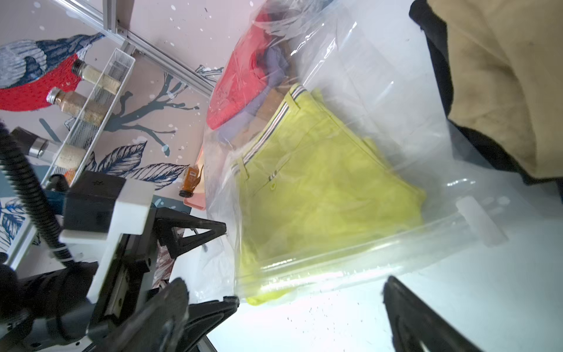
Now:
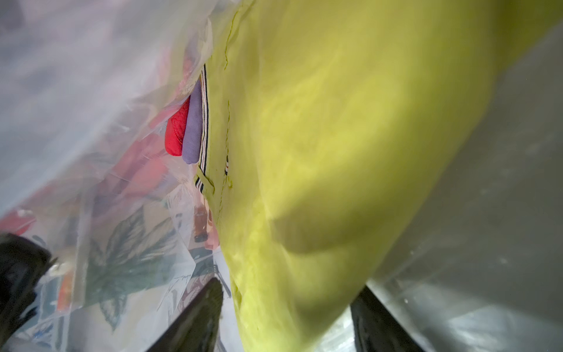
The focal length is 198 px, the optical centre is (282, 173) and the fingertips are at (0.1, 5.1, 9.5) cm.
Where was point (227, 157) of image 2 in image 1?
[276, 172]
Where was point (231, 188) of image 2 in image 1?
[273, 192]
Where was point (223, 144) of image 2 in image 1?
[275, 162]
